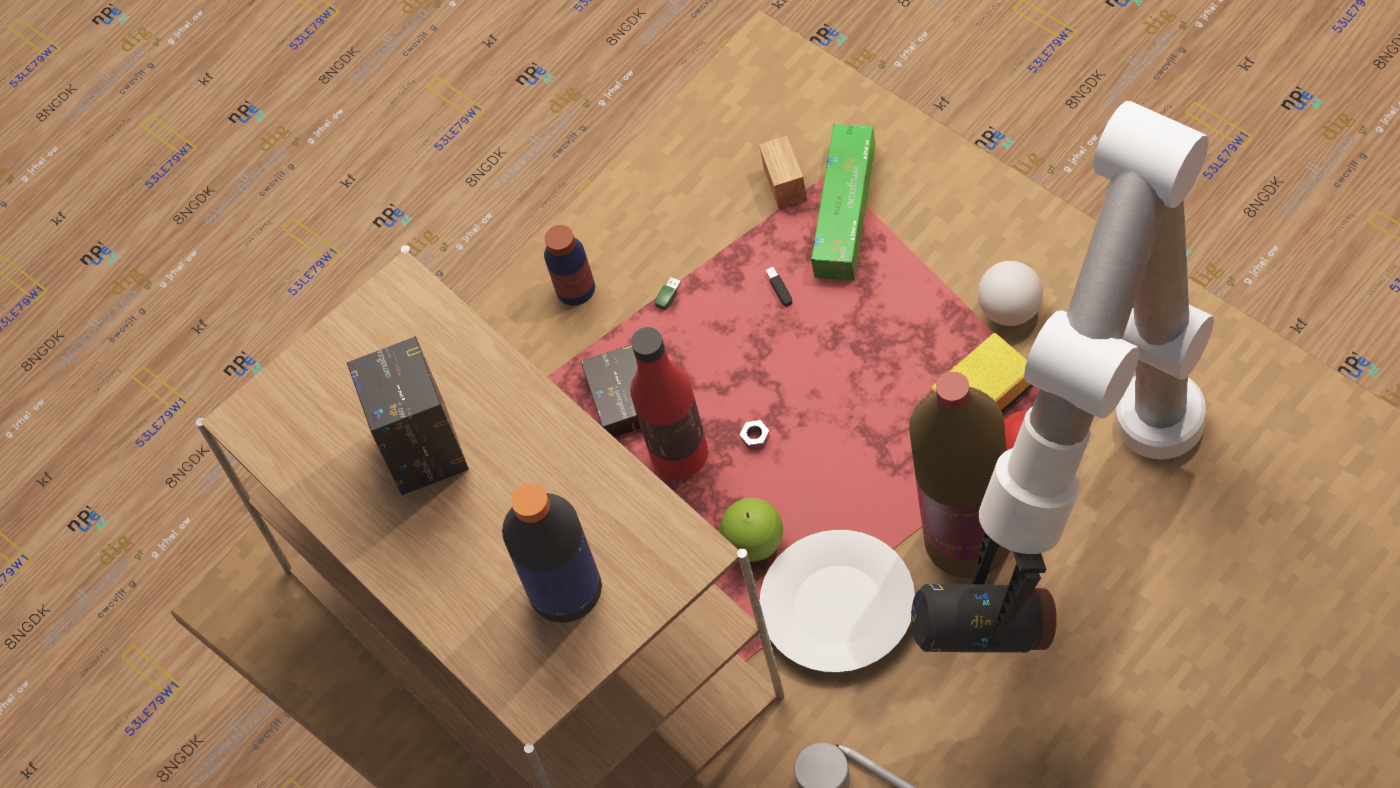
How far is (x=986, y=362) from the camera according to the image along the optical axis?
2.851 m

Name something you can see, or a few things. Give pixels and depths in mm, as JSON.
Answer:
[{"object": "nut", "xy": [754, 428], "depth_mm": 2881}, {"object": "jar", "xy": [976, 617], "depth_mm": 2547}]

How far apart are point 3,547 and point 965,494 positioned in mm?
1574

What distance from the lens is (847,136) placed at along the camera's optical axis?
9.854 ft

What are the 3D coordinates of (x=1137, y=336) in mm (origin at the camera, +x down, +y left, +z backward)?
(-54, -412, -2655)

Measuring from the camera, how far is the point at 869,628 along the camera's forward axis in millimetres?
2760

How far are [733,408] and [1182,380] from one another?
0.469 meters

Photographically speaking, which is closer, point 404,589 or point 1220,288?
point 404,589

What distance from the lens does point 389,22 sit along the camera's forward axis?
4019 mm

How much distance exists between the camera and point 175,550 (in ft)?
11.966

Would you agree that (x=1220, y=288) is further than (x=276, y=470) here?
Yes

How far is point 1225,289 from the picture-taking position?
3633mm

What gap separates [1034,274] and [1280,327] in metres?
0.825

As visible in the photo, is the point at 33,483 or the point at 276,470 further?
the point at 33,483

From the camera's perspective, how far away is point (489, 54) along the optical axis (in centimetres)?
396.8

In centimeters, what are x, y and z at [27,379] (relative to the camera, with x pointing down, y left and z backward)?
(-2.0, 90.7, -380.5)

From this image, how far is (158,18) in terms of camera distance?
407.7cm

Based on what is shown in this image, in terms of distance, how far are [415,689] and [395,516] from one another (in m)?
0.320
